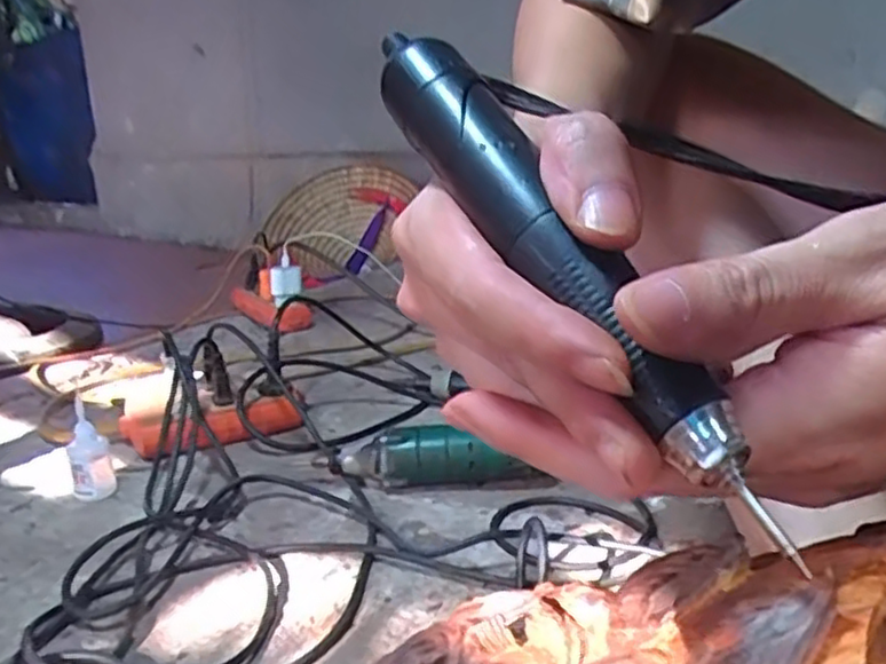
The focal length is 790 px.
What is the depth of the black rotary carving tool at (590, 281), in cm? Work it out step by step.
Opposite edges: (384, 38), (809, 573)
Actual size across the line of sight ~ 16.9 cm
Apparent size = sqrt((809 - 384)**2 + (573 - 38)**2) = 683 px
Depth = focal length * actual size / apparent size = 790 * 16.9 / 683 = 19.5 cm
